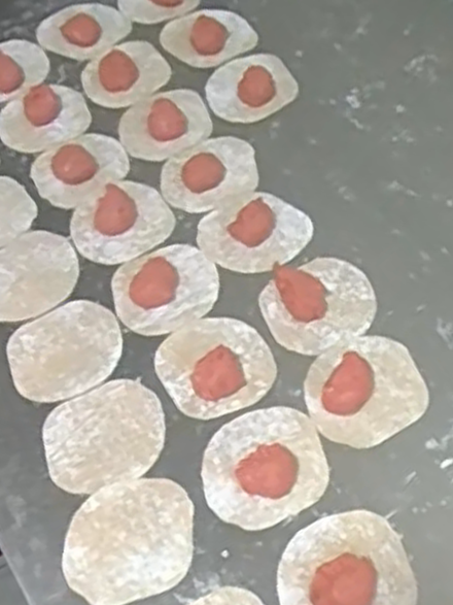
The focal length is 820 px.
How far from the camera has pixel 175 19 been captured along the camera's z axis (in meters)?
0.841

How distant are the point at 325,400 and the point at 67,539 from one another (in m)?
0.199

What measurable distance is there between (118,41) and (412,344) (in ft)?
1.430

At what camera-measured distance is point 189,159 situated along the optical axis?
72.7cm

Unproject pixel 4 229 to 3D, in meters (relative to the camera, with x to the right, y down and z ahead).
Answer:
(-0.189, -0.062, 0.706)

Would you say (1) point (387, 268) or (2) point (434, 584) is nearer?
(2) point (434, 584)

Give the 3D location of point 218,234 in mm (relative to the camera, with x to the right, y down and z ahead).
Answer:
(-6, -55, 679)

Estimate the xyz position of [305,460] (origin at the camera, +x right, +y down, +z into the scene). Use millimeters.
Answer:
(54, 108, 556)

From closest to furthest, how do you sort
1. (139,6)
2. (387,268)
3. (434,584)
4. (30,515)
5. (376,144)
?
(434,584) < (30,515) < (387,268) < (376,144) < (139,6)

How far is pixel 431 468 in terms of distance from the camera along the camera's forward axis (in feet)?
1.794

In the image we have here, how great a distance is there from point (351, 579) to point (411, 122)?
0.425 meters

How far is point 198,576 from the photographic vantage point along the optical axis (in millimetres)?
516

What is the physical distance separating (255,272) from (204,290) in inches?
1.71

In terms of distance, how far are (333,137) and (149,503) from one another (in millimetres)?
367

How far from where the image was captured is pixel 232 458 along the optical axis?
561 mm

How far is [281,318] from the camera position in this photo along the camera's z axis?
0.623 m

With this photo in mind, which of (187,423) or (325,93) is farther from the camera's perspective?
(325,93)

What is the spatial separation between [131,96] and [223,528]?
0.440 m

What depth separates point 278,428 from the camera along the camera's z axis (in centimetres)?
57.3

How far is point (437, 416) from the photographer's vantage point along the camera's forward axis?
56.7 centimetres

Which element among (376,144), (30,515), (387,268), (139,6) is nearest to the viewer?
(30,515)

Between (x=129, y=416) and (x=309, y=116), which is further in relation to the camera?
(x=309, y=116)

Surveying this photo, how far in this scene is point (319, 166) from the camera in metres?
0.715
